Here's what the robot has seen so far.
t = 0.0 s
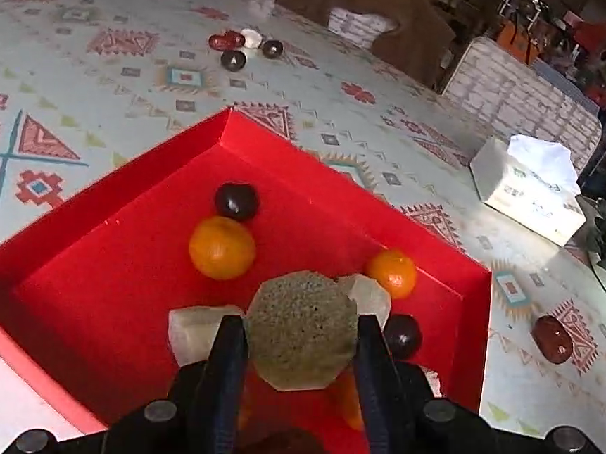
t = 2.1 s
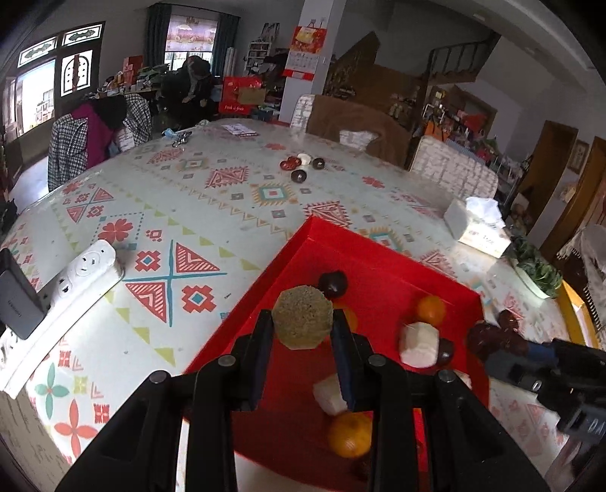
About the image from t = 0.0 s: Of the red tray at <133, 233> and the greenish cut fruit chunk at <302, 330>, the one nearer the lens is the greenish cut fruit chunk.
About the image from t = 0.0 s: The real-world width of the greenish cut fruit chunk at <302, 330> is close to 3.0 cm.
